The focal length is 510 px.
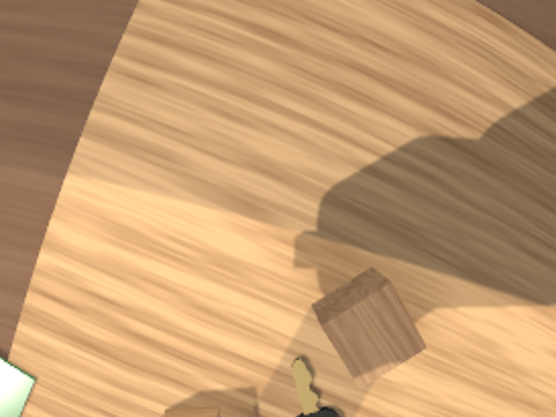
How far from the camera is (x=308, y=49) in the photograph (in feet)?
0.68

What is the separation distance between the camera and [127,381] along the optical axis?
214 mm

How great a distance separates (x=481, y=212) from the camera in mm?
218

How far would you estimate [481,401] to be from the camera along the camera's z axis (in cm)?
22.5

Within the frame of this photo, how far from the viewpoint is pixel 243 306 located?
215mm

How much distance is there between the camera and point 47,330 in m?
0.21
